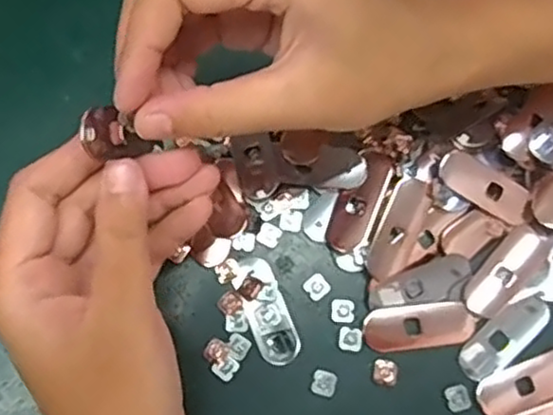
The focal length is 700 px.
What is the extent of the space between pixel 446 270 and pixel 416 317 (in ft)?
0.086

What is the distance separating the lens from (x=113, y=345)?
22.8cm

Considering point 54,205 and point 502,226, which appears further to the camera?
point 502,226

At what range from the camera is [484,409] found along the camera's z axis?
12.79 inches

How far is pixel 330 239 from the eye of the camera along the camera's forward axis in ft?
1.090

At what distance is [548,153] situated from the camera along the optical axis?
0.340 m

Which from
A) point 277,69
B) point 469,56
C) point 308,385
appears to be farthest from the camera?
point 308,385

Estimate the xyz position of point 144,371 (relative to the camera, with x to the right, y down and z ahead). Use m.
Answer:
(-0.044, 0.054, 0.231)

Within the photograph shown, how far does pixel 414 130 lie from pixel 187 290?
0.131 m

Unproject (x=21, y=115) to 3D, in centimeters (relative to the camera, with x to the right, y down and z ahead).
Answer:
(-12.4, -4.4, 32.6)

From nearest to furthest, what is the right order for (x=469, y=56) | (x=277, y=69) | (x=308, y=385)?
1. (x=277, y=69)
2. (x=469, y=56)
3. (x=308, y=385)

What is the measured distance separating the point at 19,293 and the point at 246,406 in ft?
0.415

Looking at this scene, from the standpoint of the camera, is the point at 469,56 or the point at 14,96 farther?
the point at 14,96

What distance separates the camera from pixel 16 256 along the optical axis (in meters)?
0.229

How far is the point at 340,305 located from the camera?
326mm

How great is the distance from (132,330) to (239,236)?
0.339 ft

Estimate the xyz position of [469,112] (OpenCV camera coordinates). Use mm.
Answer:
(90, -45, 341)

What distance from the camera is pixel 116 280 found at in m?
0.231

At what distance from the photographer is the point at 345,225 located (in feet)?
1.093

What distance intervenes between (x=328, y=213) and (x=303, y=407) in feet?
0.289

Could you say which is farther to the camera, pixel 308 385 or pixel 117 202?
pixel 308 385

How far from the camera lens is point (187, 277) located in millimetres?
319

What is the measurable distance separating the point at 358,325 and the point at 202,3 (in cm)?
17.2
